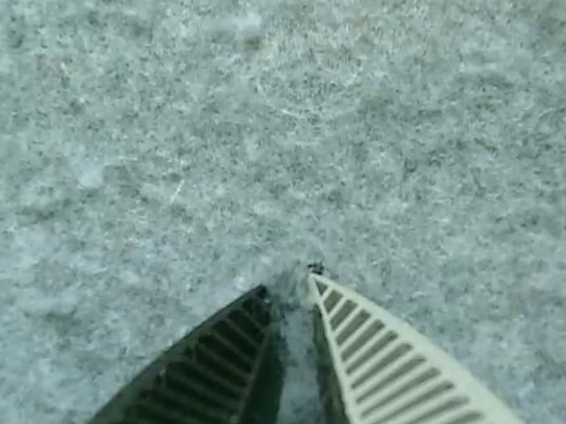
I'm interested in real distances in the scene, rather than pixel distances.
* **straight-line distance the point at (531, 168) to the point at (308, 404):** 2.8in
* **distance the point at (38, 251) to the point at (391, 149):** 3.3in
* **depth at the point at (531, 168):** 5.0in
